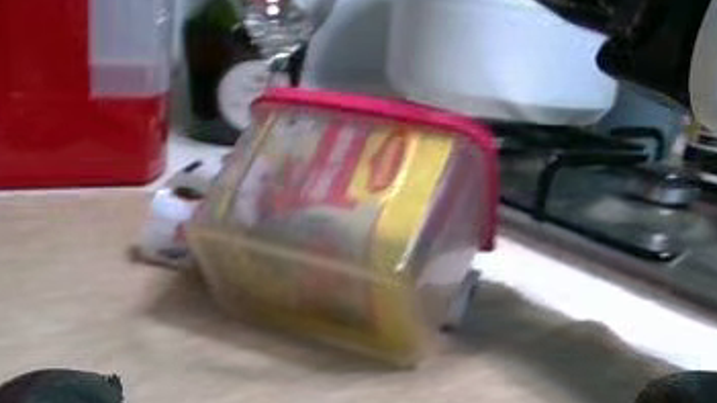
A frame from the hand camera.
[request] will need to grip the tub seen at (x=342, y=230), how wide is it
[reply] The tub seen at (x=342, y=230) measures 9.6 cm across.
[request] how far away is the tub seen at (x=342, y=230) from the camera in this shot
[reply] From the lens, the tub seen at (x=342, y=230) is about 26.1 cm away.
